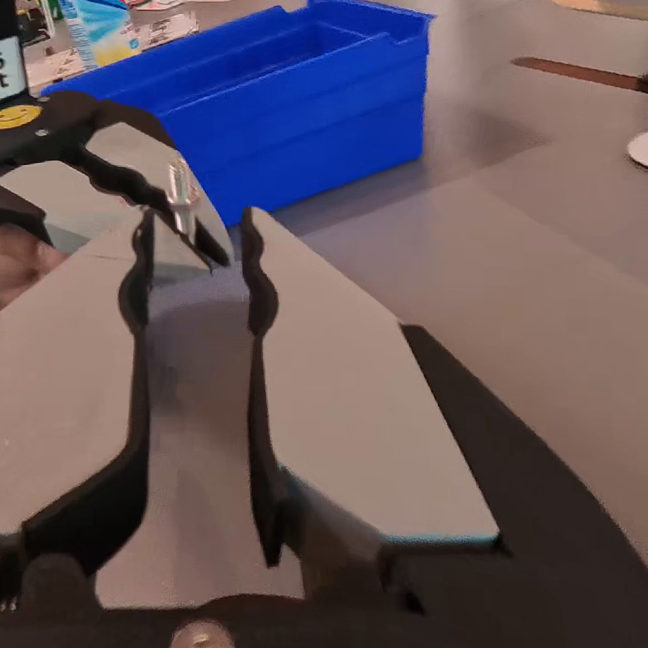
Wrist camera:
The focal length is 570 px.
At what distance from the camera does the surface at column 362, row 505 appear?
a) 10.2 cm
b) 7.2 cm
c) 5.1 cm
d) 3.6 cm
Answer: b
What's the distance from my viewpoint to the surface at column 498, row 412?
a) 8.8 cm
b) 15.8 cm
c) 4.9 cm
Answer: a
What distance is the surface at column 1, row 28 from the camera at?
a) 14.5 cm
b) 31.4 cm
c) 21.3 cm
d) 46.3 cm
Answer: c
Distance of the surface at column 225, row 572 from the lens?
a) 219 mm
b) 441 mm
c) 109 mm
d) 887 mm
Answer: a
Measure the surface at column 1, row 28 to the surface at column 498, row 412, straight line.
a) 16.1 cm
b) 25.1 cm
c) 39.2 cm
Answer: b
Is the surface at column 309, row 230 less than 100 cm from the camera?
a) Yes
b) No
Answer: a
